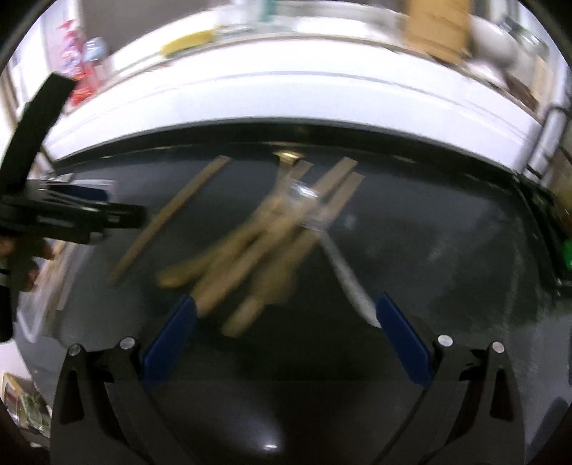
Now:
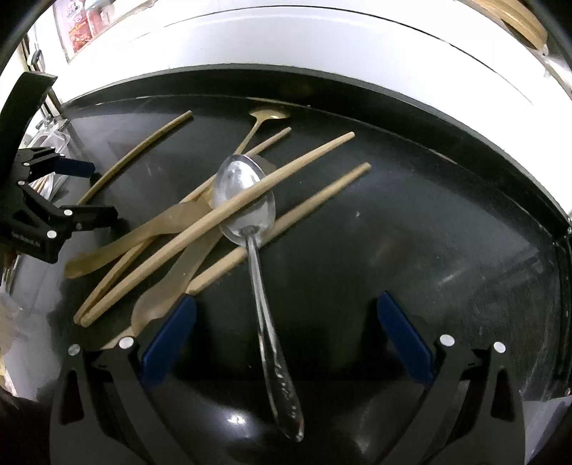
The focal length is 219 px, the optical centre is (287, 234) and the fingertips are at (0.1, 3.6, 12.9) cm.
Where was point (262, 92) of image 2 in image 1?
[280, 138]
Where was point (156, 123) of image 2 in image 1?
[190, 169]
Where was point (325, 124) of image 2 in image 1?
[330, 156]
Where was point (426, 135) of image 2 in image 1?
[393, 149]
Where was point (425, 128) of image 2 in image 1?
[392, 144]
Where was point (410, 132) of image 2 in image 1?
[384, 149]
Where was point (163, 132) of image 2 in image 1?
[205, 177]
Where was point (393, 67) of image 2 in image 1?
[366, 108]
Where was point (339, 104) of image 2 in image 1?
[336, 141]
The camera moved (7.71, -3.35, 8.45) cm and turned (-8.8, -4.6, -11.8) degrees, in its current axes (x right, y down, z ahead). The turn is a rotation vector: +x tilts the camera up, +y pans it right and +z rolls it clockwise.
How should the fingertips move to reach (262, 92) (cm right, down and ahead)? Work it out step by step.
Same point in image 1: (280, 138)
Lens distortion: too large to triangulate
Estimated depth ≈ 21.8 cm
Right of the camera ≈ -2.9 cm
Down from the camera ≈ -16.8 cm
Offset = (right, down, depth) - fingertips = (-2.9, -16.8, 21.8) - (0.1, 3.6, 12.9) = (-3.0, -20.4, 8.9) cm
Is that point where the fingertips would close? no
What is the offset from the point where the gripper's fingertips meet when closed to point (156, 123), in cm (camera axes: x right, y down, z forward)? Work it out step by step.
Same point in image 1: (190, 169)
Lens distortion: too large to triangulate
Estimated depth ≈ 21.7 cm
Right of the camera ≈ -16.9 cm
Down from the camera ≈ -14.3 cm
Offset = (right, down, depth) - fingertips = (-16.9, -14.3, 21.7) - (0.1, 3.6, 12.9) = (-17.0, -17.9, 8.8) cm
Is that point where the fingertips would close? no
